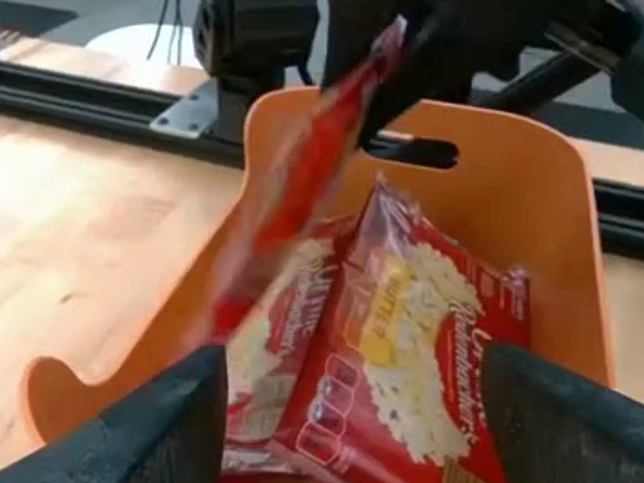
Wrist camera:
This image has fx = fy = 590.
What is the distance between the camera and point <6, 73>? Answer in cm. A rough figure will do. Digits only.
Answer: 62
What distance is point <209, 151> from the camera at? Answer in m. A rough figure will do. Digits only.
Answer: 0.51
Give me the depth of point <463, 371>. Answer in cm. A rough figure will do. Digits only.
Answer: 24
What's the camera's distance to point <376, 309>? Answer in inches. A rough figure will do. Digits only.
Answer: 9
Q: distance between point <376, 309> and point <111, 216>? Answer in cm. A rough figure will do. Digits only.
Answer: 28
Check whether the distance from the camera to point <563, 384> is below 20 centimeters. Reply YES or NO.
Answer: YES.
